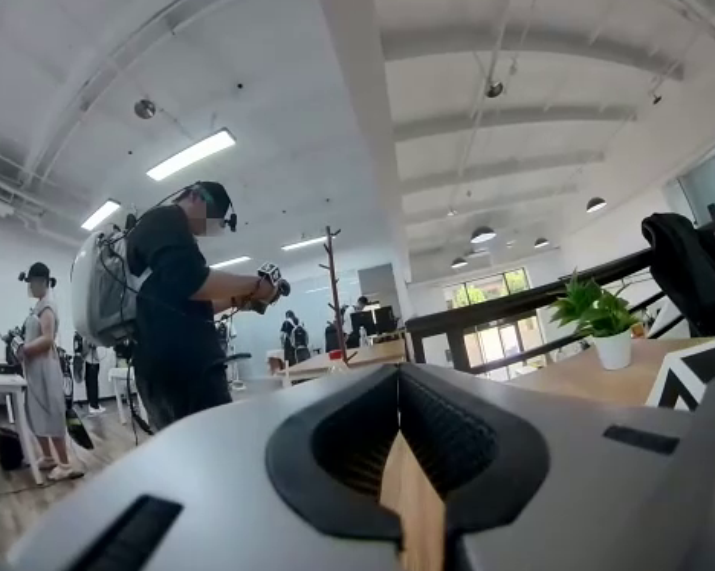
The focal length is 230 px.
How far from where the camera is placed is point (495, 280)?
6.406 metres

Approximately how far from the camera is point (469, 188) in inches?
185.22

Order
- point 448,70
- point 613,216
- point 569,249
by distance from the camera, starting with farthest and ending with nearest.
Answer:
point 569,249 → point 613,216 → point 448,70

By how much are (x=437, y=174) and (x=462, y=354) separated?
4636 mm

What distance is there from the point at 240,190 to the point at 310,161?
1.509 meters

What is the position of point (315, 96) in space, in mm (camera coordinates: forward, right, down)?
(2354, -614, -2310)

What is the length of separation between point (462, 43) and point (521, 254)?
20.985 ft

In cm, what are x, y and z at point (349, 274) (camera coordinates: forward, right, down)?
(618.7, -22.8, -30.1)

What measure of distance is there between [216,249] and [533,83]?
780.9 centimetres

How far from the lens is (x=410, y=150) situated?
11.655ft

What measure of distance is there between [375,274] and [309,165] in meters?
3.331

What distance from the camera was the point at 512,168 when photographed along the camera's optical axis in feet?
13.119

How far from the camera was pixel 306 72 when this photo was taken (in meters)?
1.989

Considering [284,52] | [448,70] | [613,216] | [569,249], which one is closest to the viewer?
[284,52]

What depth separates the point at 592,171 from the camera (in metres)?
3.862

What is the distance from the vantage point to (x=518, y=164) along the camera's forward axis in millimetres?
3950

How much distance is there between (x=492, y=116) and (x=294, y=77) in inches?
120.67

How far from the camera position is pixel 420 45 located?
161.5 centimetres

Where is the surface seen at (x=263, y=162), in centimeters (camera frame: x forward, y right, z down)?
(340.5, -158.9, -194.0)

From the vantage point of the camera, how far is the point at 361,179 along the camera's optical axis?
13.956 ft

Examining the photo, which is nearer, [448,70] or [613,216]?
[448,70]

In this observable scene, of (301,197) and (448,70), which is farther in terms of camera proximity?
(301,197)
